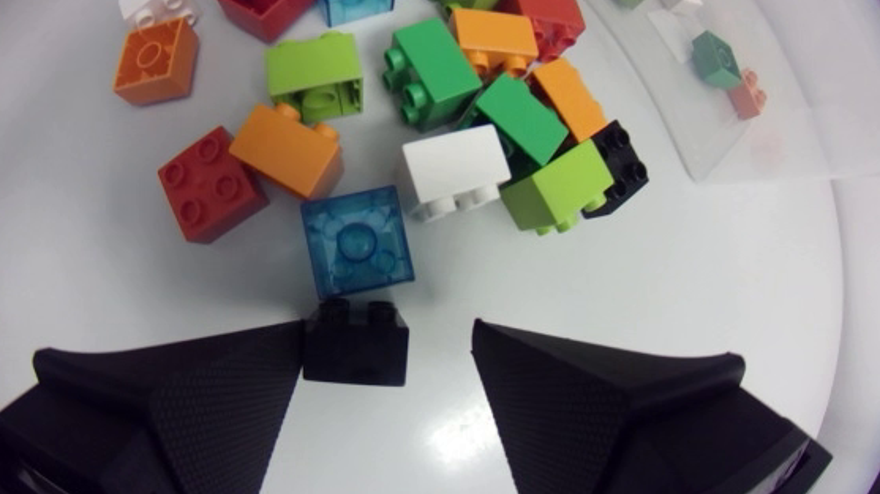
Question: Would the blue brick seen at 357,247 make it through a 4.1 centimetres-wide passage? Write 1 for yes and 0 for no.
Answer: 1

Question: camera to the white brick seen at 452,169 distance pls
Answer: The white brick seen at 452,169 sits about 10.9 centimetres away.

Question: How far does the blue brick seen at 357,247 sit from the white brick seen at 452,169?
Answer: Straight line: 3.9 centimetres.

